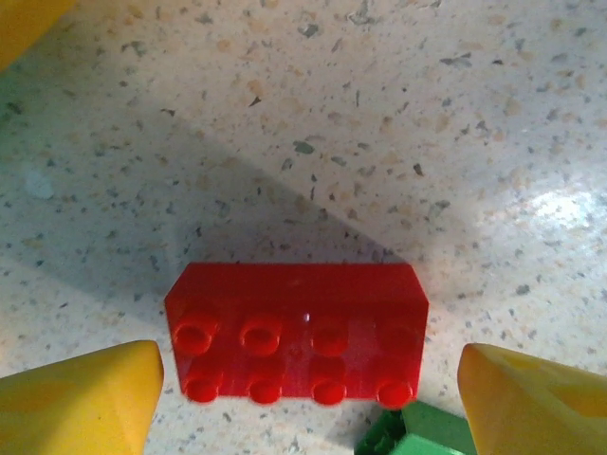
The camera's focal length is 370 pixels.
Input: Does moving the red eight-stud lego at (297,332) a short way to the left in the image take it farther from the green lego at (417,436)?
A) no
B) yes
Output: B) yes
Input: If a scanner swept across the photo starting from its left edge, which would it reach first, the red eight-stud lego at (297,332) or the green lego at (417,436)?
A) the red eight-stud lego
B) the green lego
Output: A) the red eight-stud lego
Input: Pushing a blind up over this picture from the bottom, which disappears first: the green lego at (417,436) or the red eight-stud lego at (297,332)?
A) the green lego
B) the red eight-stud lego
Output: A) the green lego
